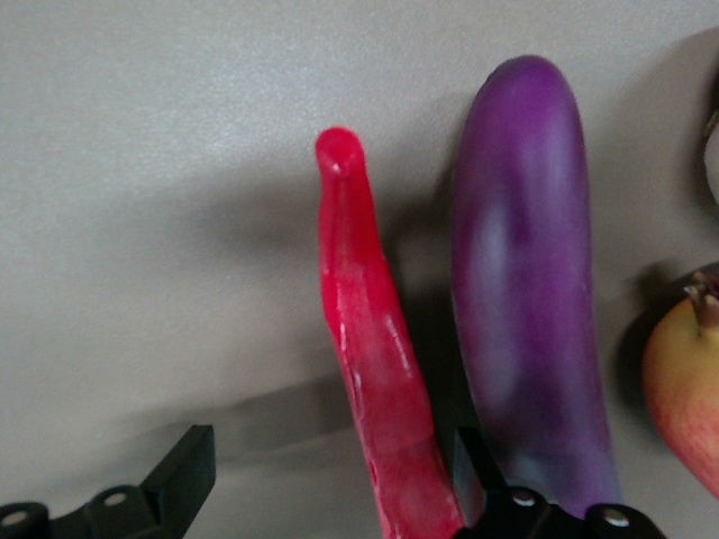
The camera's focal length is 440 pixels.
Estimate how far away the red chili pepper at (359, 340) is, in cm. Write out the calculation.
True size ~ 2.3 cm
Edge pixels: (334, 348), (406, 328)
Size in pixels = sqrt((406 - 334)**2 + (348 - 328)**2) = 75 px
Depth = focal length * true size / size in pixels = 440 * 2.3 / 75 = 13.5 cm
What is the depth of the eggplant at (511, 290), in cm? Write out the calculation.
True size ~ 3.8 cm
Edge pixels: (453, 296), (591, 282)
Size in pixels = sqrt((591 - 453)**2 + (296 - 282)**2) = 139 px
Depth = focal length * true size / size in pixels = 440 * 3.8 / 139 = 12.0 cm
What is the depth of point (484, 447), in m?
0.135
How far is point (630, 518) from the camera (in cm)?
9.5
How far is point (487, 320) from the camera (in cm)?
12.4
